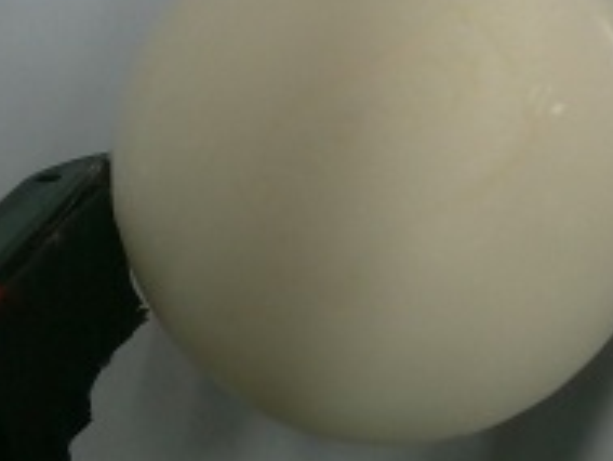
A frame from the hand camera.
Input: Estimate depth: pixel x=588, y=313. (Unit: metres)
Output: 0.076 m
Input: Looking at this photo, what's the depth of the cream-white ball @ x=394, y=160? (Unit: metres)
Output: 0.075 m
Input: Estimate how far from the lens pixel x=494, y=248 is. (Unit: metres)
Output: 0.075 m
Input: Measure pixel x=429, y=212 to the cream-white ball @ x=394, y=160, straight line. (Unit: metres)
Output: 0.007 m
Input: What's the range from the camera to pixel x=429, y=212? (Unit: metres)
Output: 0.075 m
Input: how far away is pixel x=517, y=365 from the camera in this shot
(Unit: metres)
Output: 0.077 m
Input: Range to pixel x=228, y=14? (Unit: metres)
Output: 0.079 m
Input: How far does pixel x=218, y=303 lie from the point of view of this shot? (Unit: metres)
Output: 0.080 m
